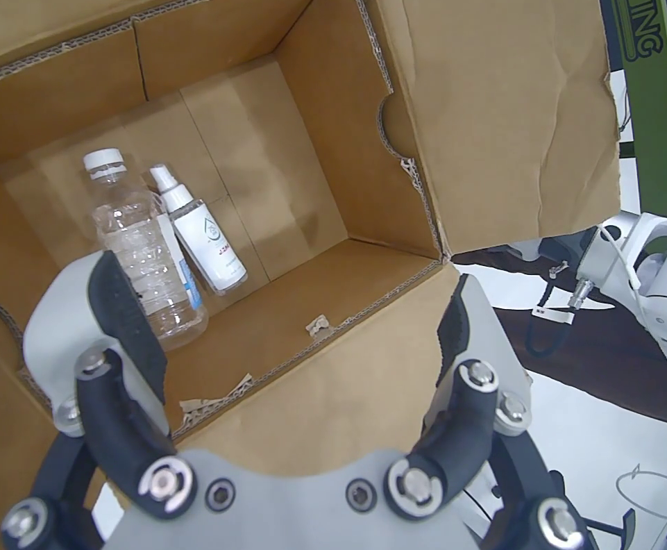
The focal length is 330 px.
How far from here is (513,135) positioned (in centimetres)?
23.2

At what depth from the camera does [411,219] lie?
29.1cm

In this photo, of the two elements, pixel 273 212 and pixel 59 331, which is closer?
pixel 59 331

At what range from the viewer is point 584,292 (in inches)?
12.83

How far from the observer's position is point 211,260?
0.31 meters

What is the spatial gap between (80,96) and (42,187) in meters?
0.11

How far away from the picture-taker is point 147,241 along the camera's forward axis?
0.882 ft

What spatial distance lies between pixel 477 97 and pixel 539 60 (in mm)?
39

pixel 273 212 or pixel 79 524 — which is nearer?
pixel 79 524

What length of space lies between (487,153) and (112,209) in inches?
11.79

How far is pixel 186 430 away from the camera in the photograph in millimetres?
212

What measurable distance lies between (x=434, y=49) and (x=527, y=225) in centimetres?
14.2

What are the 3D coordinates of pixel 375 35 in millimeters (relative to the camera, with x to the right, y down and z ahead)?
(30, -165, 222)

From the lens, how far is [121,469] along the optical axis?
2.35 inches

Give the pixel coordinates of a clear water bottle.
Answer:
[141, 253]

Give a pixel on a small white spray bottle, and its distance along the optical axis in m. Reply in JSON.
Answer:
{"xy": [201, 231], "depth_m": 0.303}

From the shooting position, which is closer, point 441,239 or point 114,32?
point 114,32

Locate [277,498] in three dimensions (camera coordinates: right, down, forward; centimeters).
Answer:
(-1.0, 3.9, 5.7)

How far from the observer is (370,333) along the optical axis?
10.10 inches
